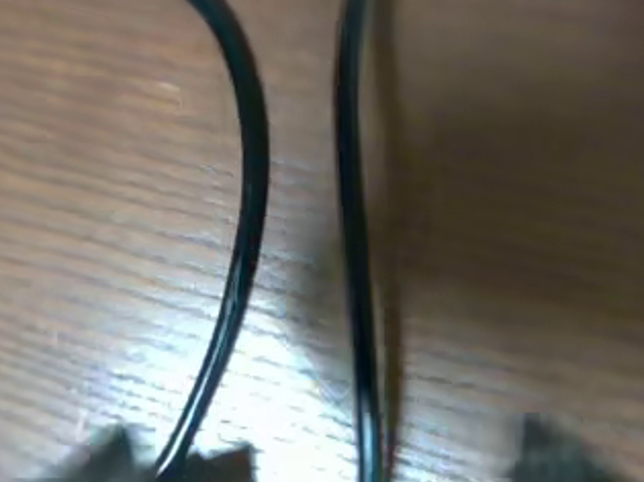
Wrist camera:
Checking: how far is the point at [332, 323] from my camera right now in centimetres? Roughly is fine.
about 14 cm
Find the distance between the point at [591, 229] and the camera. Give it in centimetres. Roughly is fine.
about 13 cm
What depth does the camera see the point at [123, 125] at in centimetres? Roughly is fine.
about 14 cm
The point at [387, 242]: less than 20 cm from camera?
yep
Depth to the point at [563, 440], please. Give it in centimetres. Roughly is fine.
about 13 cm
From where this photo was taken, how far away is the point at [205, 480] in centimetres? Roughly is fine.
about 14 cm
